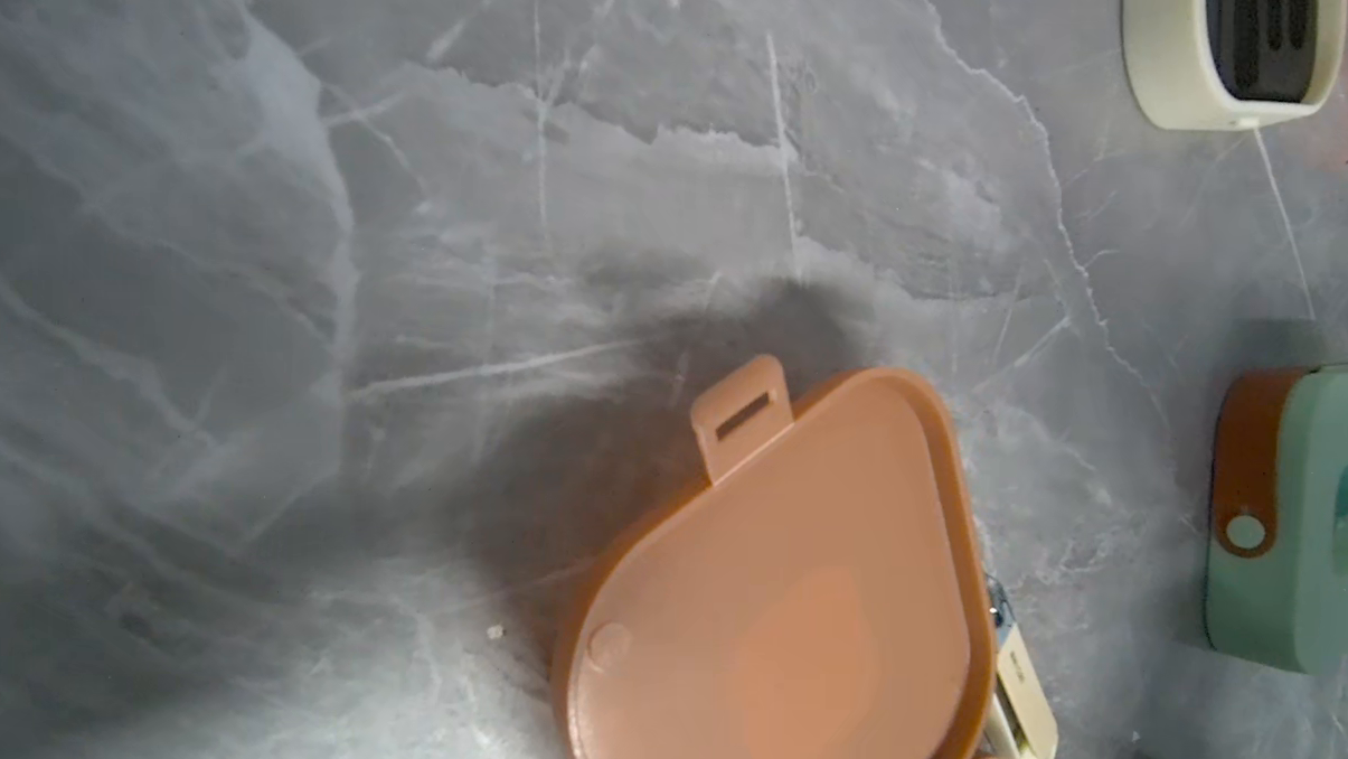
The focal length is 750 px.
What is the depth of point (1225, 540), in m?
0.28
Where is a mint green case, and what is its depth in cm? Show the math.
Pixel: (1299, 605)
Edge pixels: (1292, 669), (1321, 370)
Span in pixels = sqrt((1321 - 1292)^2 + (669 - 370)^2) = 300 px
True span: about 10.3 cm
Depth = focal length * true span / span in pixels = 750 * 10.3 / 300 = 25.8 cm
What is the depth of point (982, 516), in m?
0.21
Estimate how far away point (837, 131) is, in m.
0.17
